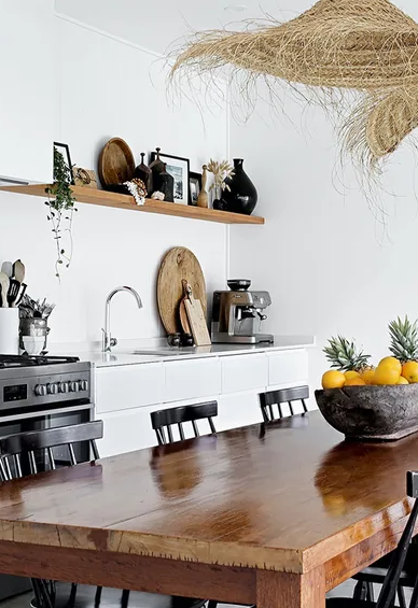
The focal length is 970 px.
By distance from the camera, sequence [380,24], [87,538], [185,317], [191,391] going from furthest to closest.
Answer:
[185,317] → [191,391] → [380,24] → [87,538]

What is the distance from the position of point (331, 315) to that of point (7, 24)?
3119 millimetres

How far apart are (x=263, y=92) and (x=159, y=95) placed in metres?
0.72

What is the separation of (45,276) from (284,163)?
219 centimetres

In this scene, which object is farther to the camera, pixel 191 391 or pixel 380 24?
pixel 191 391

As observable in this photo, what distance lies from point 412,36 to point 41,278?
2851 mm

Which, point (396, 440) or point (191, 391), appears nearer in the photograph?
point (396, 440)

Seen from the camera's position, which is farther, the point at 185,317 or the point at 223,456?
the point at 185,317

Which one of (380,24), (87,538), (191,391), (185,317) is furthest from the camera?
(185,317)

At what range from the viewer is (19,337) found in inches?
187

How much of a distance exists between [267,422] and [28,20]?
2.11m

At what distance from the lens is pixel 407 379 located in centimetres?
300

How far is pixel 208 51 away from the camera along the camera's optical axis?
113 inches

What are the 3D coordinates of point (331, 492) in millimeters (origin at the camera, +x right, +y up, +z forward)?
(281, -433, 2204)

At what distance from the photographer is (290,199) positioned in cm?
667

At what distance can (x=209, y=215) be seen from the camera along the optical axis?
246 inches

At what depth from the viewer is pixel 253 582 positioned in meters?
1.76

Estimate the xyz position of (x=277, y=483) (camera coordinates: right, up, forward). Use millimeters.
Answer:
(166, -438, 2343)

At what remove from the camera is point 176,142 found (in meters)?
6.33

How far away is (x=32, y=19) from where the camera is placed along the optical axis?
441 cm

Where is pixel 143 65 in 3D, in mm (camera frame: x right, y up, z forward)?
(-395, 1460, 5981)

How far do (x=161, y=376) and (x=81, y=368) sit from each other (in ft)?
2.10

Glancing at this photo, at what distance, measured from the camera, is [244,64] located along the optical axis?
3.01 metres
